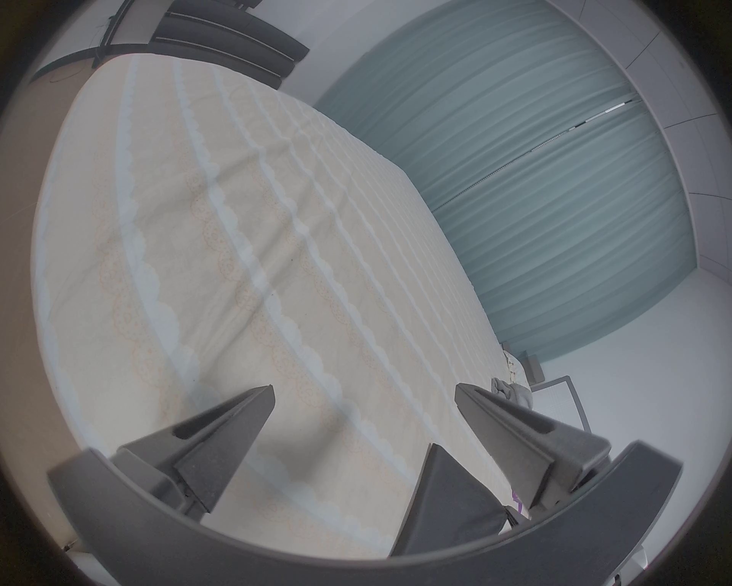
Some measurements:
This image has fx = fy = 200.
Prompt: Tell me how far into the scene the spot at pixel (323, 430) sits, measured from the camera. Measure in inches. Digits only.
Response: 5.0

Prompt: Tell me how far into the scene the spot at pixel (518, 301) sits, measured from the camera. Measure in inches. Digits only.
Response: 53.8

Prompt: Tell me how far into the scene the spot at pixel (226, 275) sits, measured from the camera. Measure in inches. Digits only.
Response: 4.8

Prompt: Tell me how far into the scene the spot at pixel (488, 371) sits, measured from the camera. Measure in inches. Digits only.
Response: 23.6

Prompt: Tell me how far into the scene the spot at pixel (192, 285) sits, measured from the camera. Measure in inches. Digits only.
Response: 4.0

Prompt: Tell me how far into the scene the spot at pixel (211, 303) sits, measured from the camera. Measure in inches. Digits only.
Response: 4.3

